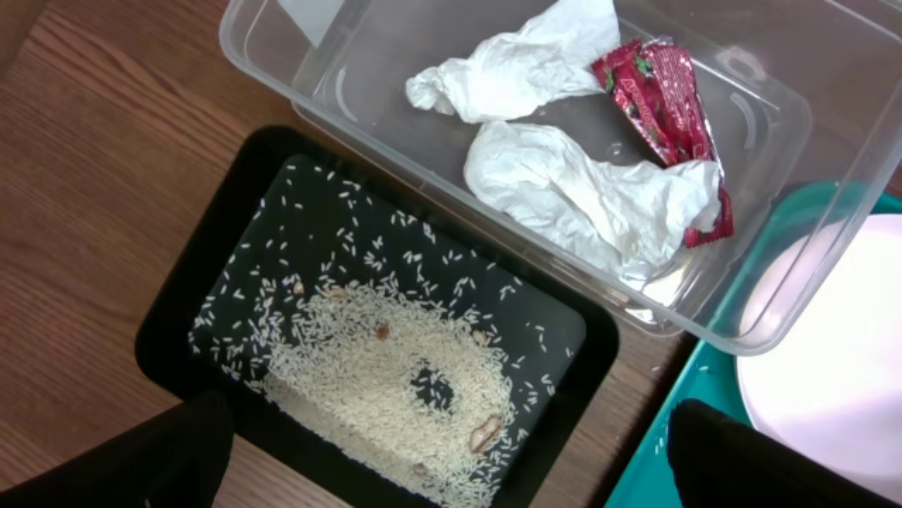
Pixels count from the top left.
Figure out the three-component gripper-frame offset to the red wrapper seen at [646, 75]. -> 119 mm to the right, then 47 mm up, then 231 mm forward
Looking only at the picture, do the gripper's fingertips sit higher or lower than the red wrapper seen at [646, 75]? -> lower
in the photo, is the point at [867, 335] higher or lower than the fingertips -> higher
